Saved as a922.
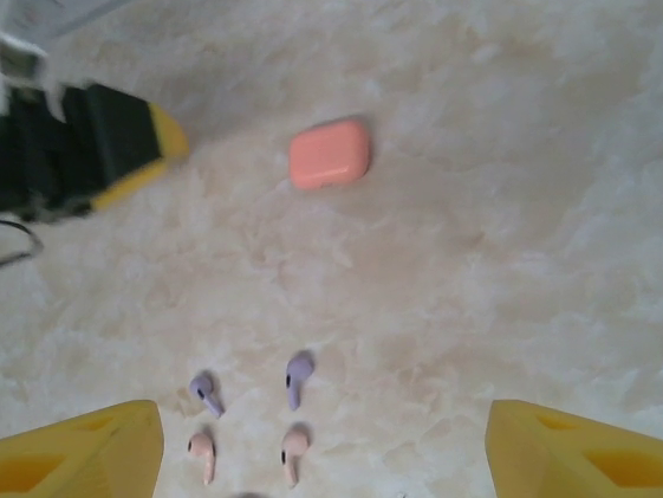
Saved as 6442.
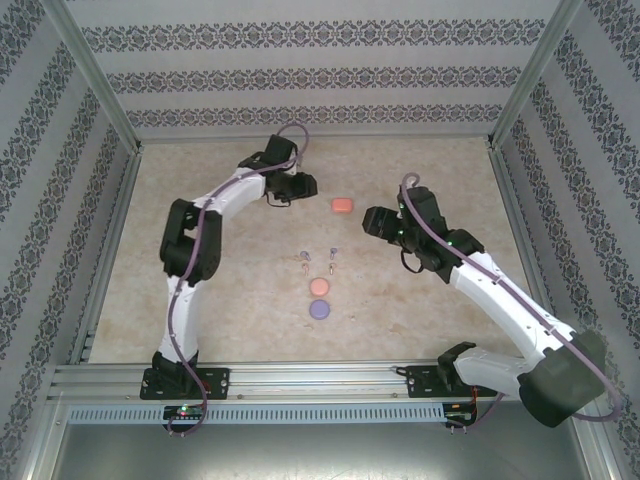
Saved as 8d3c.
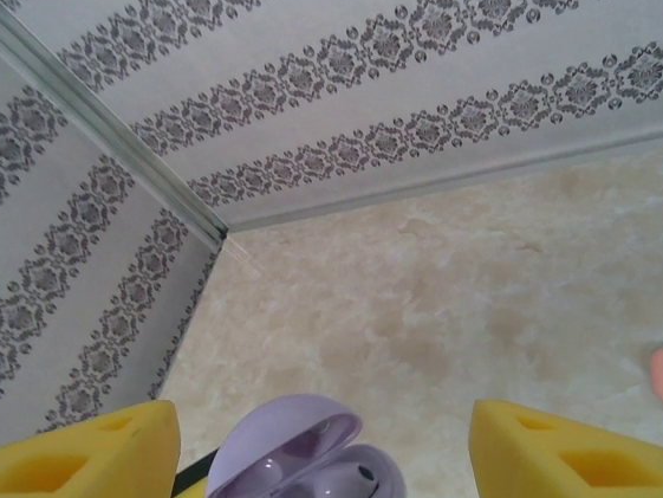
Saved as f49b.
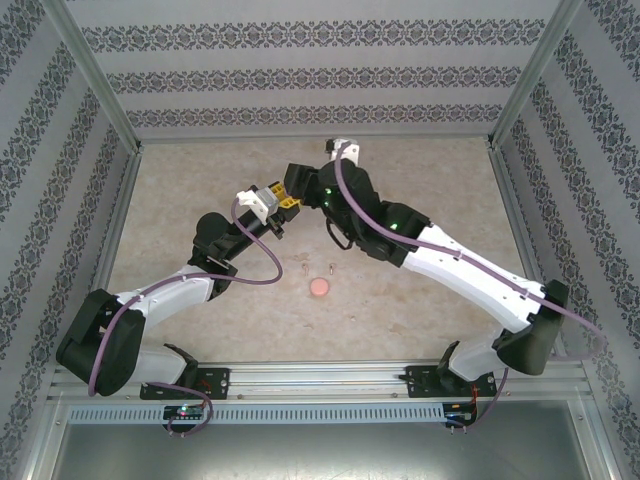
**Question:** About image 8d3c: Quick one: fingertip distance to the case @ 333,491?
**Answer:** Roughly 3.4 centimeters

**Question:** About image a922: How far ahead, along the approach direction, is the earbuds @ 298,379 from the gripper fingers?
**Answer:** Roughly 16.3 centimeters

